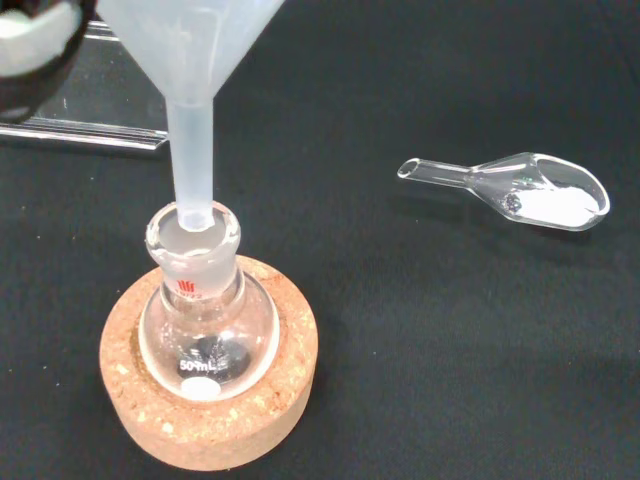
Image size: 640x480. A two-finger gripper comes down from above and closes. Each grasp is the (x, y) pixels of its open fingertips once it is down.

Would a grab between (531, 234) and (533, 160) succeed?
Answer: Yes

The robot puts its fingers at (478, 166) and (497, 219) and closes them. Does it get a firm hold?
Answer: Yes

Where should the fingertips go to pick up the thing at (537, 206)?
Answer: [[506, 150], [509, 239]]

